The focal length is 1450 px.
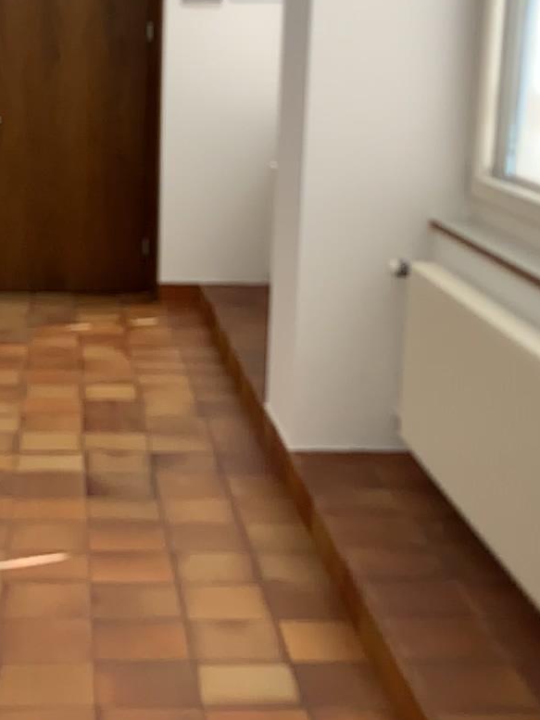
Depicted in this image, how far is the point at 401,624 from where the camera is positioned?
371 centimetres

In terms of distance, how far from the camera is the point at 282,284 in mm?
4989

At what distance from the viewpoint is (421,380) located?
466 centimetres

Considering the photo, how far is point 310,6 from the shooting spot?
4.81 m

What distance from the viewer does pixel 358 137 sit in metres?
4.92

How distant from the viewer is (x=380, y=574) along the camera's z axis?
13.3 ft

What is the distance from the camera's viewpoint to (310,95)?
4.87 metres
